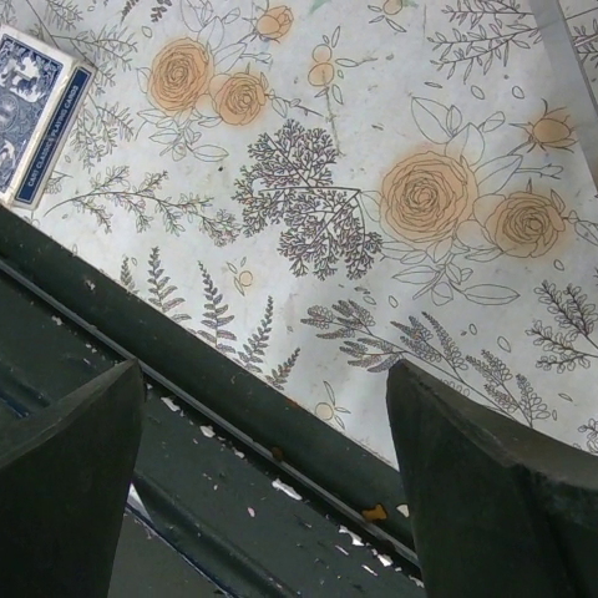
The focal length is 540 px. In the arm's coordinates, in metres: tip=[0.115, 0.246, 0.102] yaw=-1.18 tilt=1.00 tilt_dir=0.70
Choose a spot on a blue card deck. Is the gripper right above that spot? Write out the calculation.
Blue card deck: pixel (33, 84)
Where the gripper would land: (361, 358)
Gap right in the image ≈ -0.181 m
Gap up in the image ≈ 0.151 m
Image right, in the arm's axes = (cos(yaw), sin(yaw)) = (cos(-1.18), sin(-1.18)) = (0.381, -0.925)
Image up, in the arm's axes = (-sin(yaw), cos(yaw)) = (0.925, 0.381)
Move = gap right × image right + gap up × image up = -0.181 × (0.381, -0.925) + 0.151 × (0.925, 0.381) = (0.071, 0.225) m
Goal = tip + move = (0.115, 0.246) + (0.071, 0.225) = (0.186, 0.471) m
Distance to move = √(0.071² + 0.225²) = 0.236 m
Lined up (within 0.02 m)? 0.236 ≥ 0.02, so no
